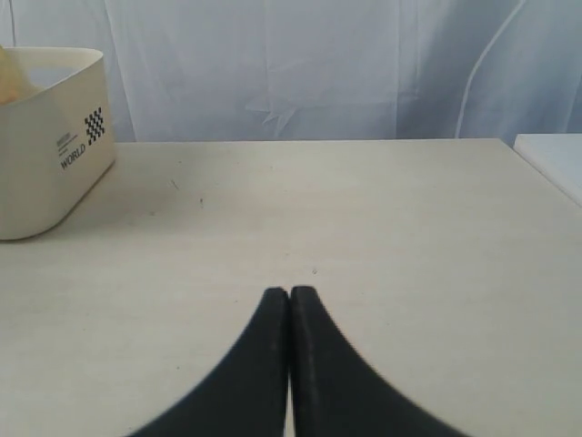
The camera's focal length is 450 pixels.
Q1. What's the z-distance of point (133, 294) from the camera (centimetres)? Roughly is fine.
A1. It's roughly 39 cm from the lens.

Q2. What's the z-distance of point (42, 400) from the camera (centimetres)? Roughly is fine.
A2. It's roughly 31 cm from the lens.

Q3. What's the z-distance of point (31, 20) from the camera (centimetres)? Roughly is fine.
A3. It's roughly 71 cm from the lens.

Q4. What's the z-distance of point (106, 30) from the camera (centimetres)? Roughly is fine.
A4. It's roughly 72 cm from the lens.

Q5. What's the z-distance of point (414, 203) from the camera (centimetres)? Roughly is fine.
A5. It's roughly 53 cm from the lens.

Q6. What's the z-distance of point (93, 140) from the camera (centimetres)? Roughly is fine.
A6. It's roughly 54 cm from the lens.

